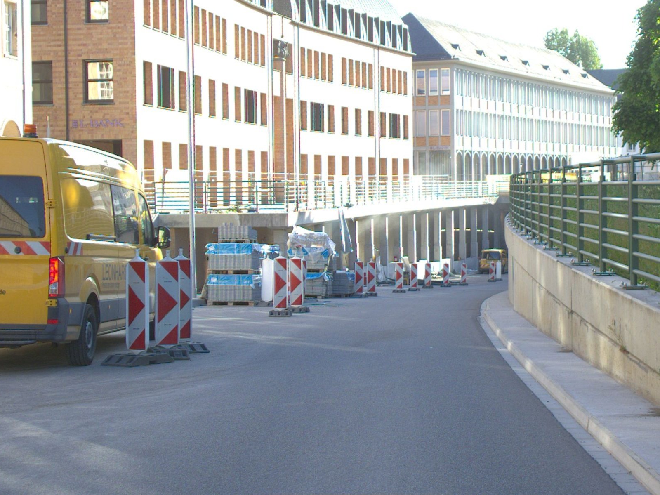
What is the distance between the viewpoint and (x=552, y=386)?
550 inches

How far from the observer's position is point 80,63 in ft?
220

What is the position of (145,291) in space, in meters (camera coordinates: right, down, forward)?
(-2.11, 0.51, 16.22)

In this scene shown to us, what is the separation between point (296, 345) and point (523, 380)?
5.30 m

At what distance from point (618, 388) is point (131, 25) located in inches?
2222

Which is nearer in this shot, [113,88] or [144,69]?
[144,69]

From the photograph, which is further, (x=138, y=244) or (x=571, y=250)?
(x=571, y=250)

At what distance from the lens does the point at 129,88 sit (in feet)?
219

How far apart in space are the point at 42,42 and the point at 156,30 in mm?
13173

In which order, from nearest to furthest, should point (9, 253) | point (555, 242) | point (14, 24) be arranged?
point (9, 253) < point (555, 242) < point (14, 24)

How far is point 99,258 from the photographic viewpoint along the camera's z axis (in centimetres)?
1547

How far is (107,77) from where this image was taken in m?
67.1

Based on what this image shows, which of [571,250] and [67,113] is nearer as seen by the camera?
[571,250]

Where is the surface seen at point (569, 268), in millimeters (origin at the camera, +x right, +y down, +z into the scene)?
(3077, 267, 18180)

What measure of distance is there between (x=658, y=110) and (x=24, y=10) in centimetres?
2438

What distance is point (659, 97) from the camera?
5470cm

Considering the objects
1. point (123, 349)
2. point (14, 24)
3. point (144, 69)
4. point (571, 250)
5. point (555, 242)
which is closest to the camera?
point (123, 349)

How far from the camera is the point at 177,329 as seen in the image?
17118 mm

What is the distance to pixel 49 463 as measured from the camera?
921 centimetres

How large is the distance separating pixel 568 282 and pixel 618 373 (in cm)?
467

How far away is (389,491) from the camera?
8231 mm

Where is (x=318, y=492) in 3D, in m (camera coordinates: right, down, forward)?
(-0.07, 1.42, 8.23)

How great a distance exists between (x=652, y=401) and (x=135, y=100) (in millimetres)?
57012
